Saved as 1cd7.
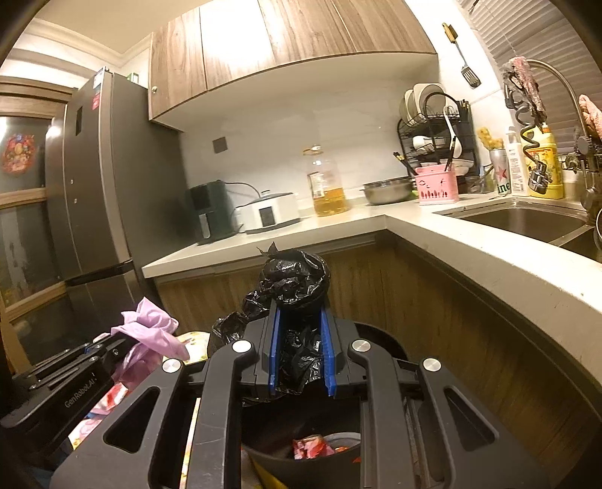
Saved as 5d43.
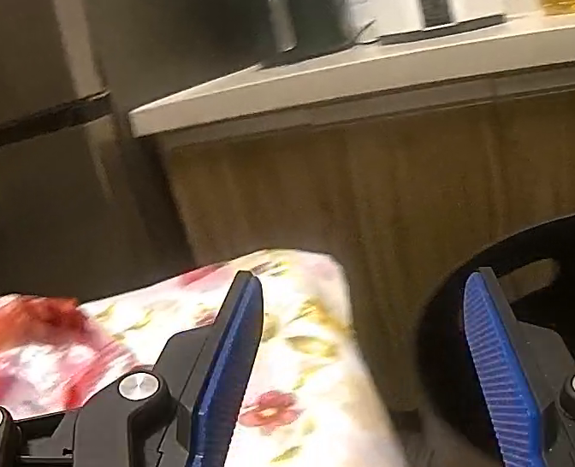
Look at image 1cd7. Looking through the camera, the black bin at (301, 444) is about 0.309 m away.
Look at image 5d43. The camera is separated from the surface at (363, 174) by 0.831 m.
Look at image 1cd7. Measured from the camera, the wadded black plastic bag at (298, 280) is 0.106 m away.
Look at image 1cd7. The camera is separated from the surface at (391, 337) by 0.253 m.
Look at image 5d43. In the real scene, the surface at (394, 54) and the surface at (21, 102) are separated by 0.689 m, point to point.
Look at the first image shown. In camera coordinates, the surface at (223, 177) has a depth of 1.288 m.
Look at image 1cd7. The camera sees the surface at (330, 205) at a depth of 1.050 m.
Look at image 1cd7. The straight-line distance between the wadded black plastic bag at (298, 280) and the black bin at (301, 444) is 0.400 m.
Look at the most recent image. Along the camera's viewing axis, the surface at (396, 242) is 0.860 m out.
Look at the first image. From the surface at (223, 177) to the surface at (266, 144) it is 0.320 m.
